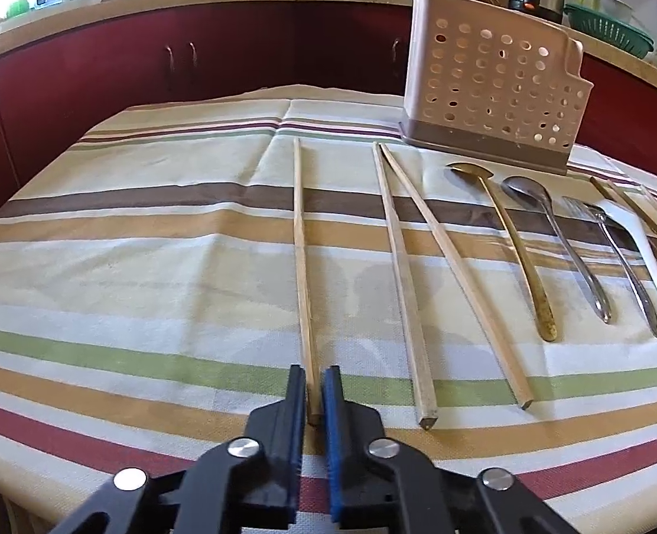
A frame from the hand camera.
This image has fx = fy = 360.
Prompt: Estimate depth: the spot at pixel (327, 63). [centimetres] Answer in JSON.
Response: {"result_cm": 88}

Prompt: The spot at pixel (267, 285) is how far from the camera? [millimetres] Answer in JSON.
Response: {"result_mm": 166}

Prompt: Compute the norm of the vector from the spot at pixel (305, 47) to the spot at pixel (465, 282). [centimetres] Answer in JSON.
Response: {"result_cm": 95}

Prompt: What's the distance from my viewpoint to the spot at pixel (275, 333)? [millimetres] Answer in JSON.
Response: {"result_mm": 145}

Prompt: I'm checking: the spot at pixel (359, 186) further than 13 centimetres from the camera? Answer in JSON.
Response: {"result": true}

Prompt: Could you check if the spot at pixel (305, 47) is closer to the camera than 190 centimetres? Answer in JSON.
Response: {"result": true}

